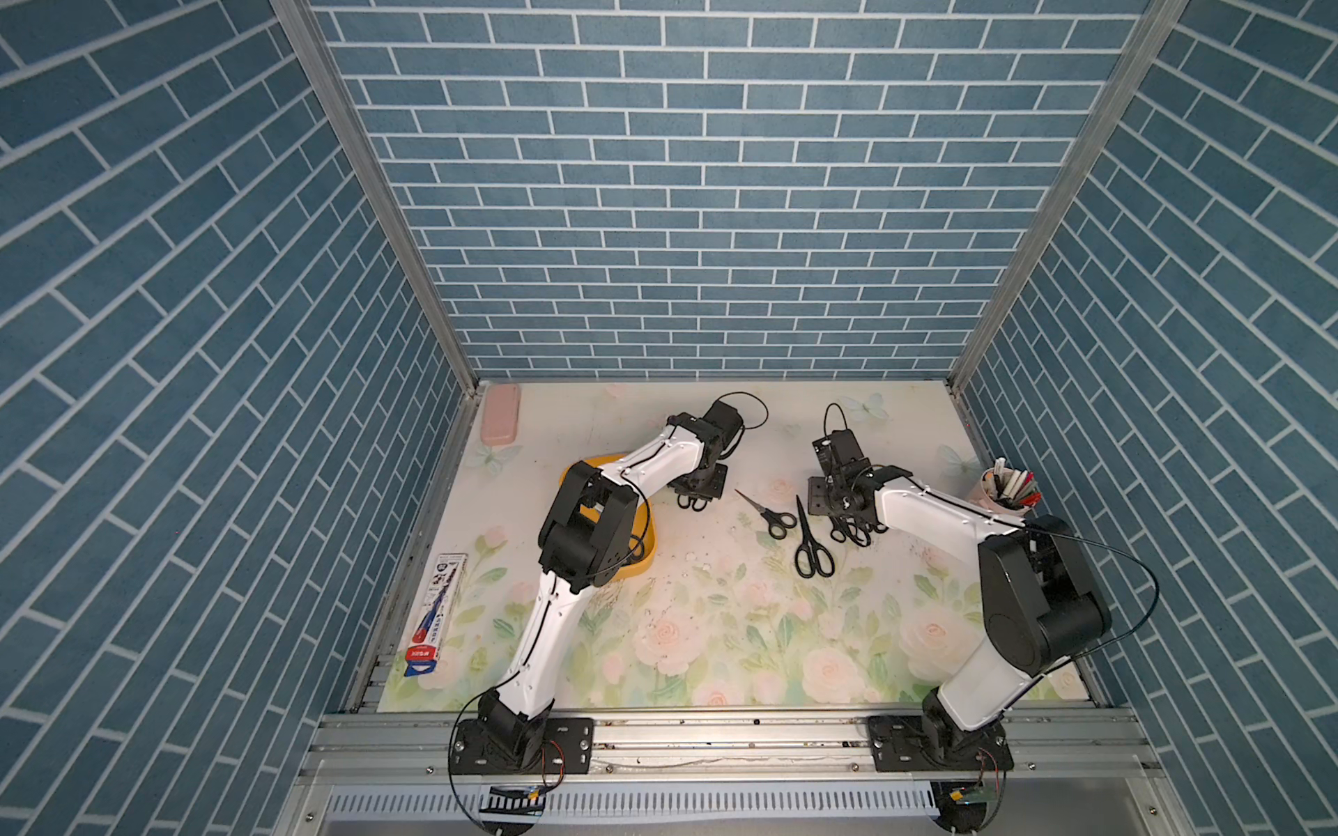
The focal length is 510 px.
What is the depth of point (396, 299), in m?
0.974
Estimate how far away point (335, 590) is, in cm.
80.6
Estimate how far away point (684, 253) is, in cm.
101.0
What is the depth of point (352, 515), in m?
0.845
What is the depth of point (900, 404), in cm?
121.1
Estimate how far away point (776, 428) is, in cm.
115.5
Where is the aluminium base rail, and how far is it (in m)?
(808, 775), 0.732 m
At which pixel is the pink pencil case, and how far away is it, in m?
(500, 415), 1.136 m
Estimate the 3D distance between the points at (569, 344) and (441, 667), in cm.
69.4
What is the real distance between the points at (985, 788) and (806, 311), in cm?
87.2
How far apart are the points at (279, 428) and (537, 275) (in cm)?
53.1
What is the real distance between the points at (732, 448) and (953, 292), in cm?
60.8
